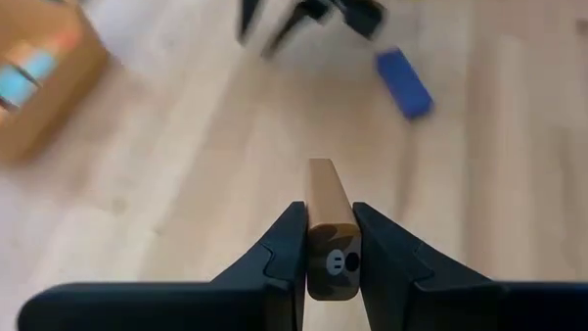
What is the distance between the tan bar near (325, 198) and the spot at (576, 8), measured point to point? (in centimetres)
38.6 cm
distance from camera to the tan bar near (325, 198)? (in centimetres)
10.5 cm
Camera-wise, the spot at (407, 176) or the spot at (271, 20), which is closer?
the spot at (407, 176)
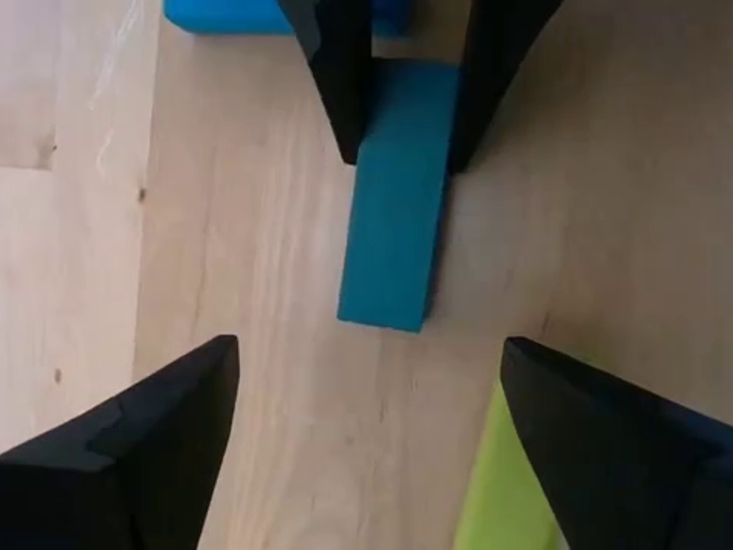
What is the distance between the teal bar near (396, 229) and the spot at (51, 352), measured point to point? (in centimetres)
15.3 cm
distance from camera to the teal bar near (396, 229)? (in centimetres)
13.6 cm
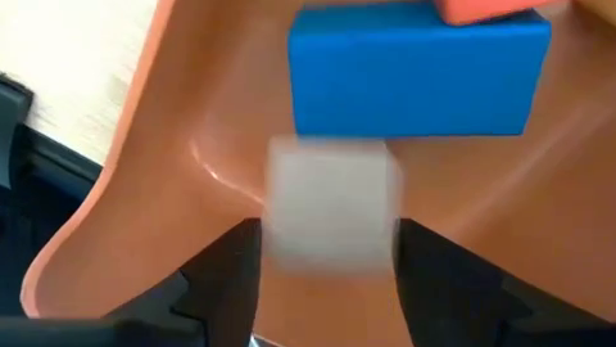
What is the distance between the blue block near (420, 67) and the pale blurred cube near (333, 203), measured point to point? (in centimetres)
3.9 cm
distance from camera to the pale blurred cube near (333, 203)? (in centimetres)
10.5 cm
